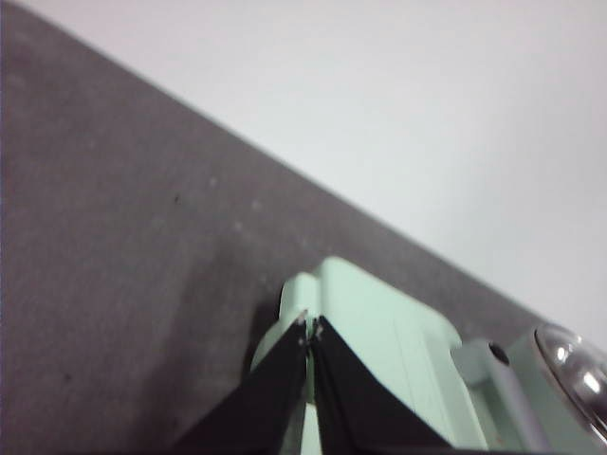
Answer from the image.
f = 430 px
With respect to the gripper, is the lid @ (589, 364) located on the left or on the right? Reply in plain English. Aligning the TCP with the lid @ (589, 364) requires a shift to the right.
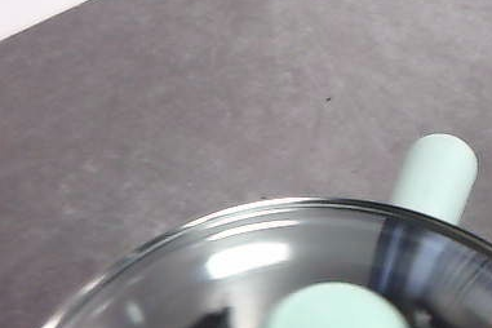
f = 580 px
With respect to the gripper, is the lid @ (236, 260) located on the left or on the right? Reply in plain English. Aligning the TCP with the lid @ (236, 260) requires a shift to the left.
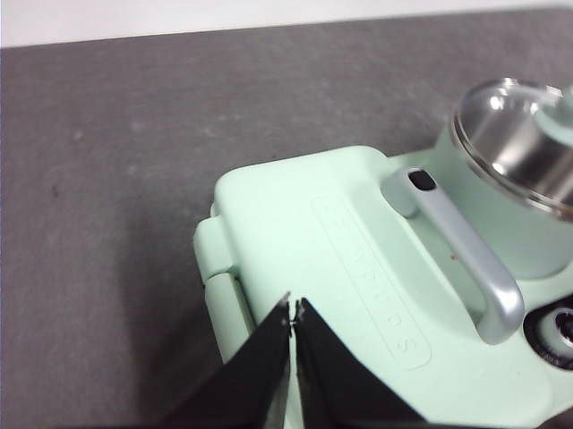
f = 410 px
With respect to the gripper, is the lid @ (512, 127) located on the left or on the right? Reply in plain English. Aligning the TCP with the lid @ (512, 127) requires a shift to the right.
